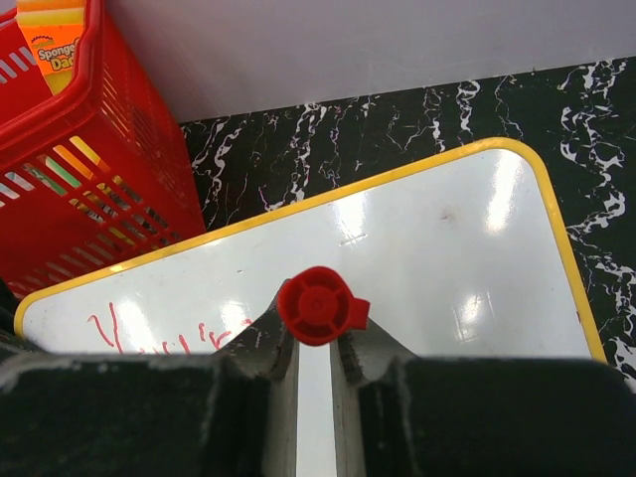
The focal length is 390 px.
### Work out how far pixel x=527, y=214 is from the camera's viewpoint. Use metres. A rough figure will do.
0.20m

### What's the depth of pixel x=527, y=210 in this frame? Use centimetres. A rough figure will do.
20cm

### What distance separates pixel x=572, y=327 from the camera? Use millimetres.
197mm

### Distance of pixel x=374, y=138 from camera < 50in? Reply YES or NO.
YES

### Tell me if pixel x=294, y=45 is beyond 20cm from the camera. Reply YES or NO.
YES

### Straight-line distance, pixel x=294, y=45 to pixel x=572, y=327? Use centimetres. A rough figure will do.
46cm

